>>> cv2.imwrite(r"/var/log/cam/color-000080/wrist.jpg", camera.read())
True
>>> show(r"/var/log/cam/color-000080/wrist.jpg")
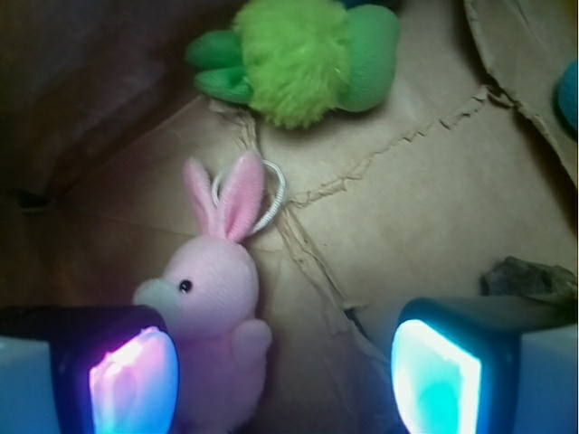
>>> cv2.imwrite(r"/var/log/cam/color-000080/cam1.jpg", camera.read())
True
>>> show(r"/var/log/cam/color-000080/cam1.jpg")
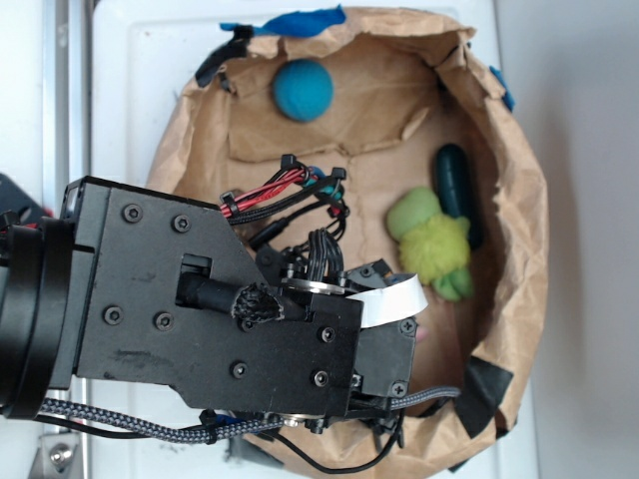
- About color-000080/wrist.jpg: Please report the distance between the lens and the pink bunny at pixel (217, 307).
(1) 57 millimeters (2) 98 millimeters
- (2) 98 millimeters
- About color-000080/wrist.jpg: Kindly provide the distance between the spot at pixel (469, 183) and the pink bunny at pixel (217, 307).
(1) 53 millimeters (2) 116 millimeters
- (2) 116 millimeters
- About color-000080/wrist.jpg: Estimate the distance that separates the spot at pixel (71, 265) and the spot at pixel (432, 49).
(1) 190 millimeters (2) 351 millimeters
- (1) 190 millimeters
